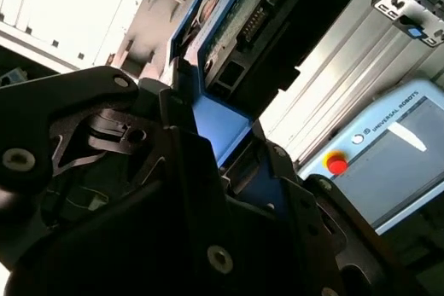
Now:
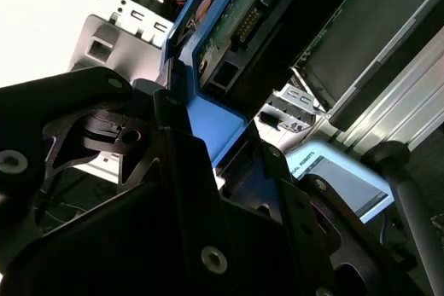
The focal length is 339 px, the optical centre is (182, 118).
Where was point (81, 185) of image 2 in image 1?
[101, 167]
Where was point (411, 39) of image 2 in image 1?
out of view
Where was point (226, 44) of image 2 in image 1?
moved
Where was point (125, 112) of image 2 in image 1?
on the gripper
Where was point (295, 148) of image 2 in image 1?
[391, 89]
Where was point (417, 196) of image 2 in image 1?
out of view
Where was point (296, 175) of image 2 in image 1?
[393, 119]
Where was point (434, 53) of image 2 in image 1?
out of view
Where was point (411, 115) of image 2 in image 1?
out of view
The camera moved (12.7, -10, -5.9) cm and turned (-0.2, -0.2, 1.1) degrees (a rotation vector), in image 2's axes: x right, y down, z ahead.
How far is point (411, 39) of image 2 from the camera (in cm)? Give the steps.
Match in image 1: out of view, so can't triangulate
Estimated depth ≈ 29.9 cm
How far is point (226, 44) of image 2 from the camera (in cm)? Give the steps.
Match in image 1: it moved, so can't triangulate
Estimated depth ≈ 13.4 cm
